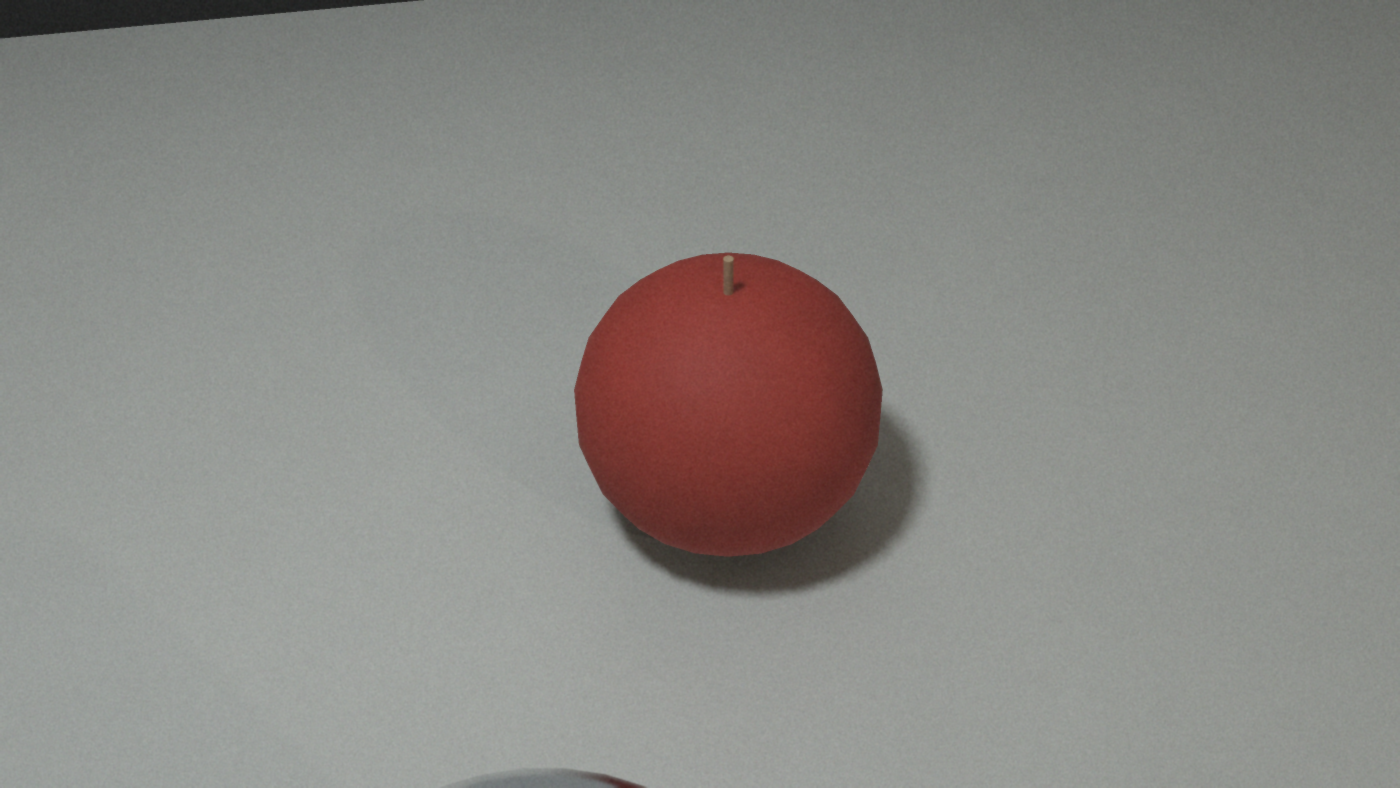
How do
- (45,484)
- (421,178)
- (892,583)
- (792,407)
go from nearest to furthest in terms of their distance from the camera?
1. (792,407)
2. (892,583)
3. (45,484)
4. (421,178)

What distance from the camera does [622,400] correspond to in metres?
0.383

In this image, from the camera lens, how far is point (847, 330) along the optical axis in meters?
0.394

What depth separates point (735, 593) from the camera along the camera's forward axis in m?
0.413

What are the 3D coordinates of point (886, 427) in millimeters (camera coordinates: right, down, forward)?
(54, 10, 459)

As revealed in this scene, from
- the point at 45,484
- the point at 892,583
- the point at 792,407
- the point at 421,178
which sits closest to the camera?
the point at 792,407

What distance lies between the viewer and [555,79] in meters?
0.606

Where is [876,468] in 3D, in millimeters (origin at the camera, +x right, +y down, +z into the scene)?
(49, 21, 447)

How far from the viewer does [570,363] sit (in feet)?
1.581

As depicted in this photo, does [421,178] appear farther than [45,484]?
Yes

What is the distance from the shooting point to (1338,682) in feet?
1.277

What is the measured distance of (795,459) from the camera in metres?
0.379

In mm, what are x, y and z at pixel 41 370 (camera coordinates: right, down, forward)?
(-199, -7, 482)

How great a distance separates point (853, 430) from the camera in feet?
1.274

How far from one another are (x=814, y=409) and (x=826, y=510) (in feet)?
0.102

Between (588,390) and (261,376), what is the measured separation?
0.134 metres

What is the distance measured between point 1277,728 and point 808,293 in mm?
153

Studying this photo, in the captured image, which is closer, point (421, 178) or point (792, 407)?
point (792, 407)

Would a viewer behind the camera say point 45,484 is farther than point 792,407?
Yes

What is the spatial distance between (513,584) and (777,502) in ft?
0.257

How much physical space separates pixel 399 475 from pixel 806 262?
0.154 metres

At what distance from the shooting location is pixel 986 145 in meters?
0.569

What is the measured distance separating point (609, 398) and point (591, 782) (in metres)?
0.158
